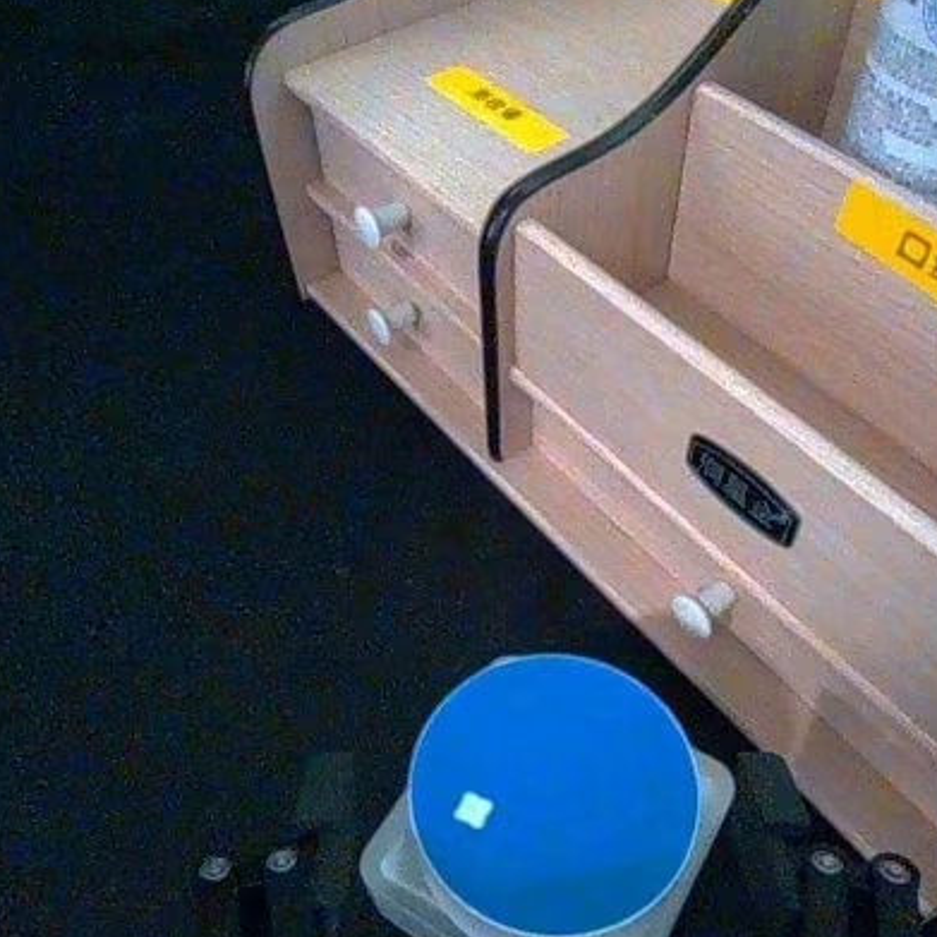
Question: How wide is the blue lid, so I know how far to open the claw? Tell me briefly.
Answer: Looks like 52 mm.

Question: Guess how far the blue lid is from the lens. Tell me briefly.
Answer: Looks like 172 mm.

